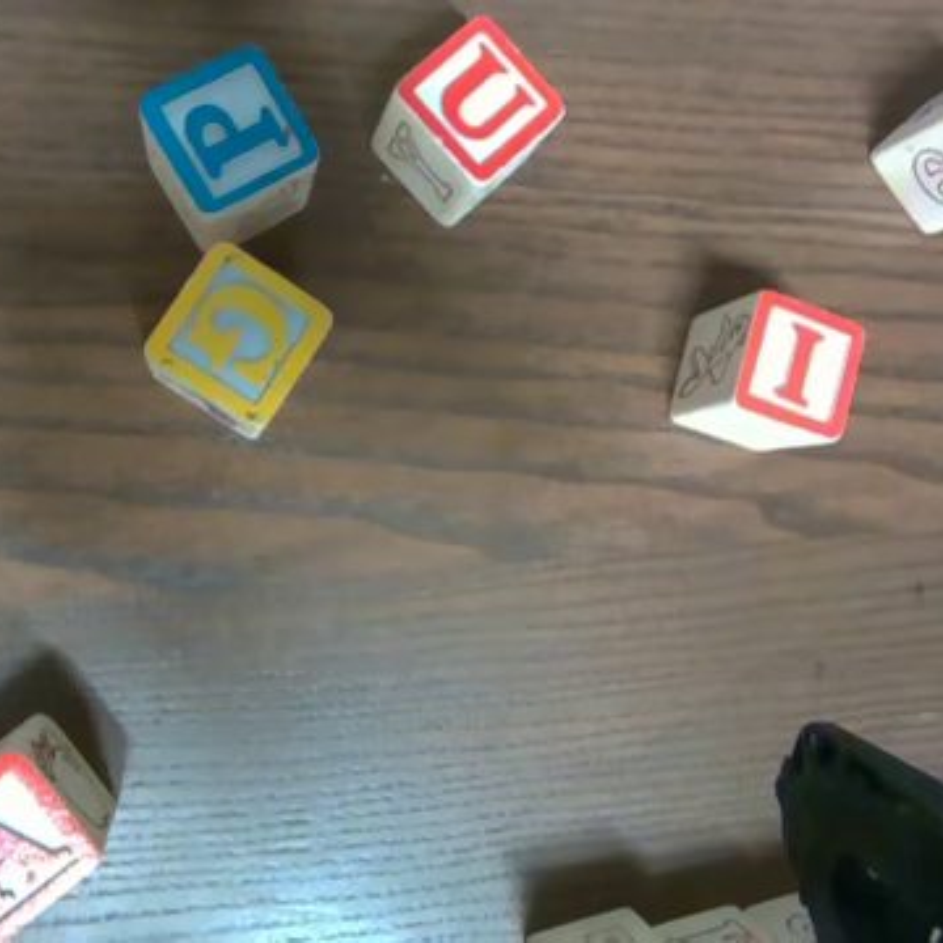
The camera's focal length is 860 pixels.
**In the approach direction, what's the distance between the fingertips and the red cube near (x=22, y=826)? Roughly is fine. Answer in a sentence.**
The approach-axis offset between the TCP and the red cube near (x=22, y=826) is 49 millimetres.

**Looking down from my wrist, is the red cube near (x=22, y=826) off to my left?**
Yep

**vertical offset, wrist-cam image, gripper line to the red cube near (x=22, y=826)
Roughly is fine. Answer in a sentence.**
In tool coordinates, the vertical delta from the gripper's pointing axis to the red cube near (x=22, y=826) is 65 millimetres down.

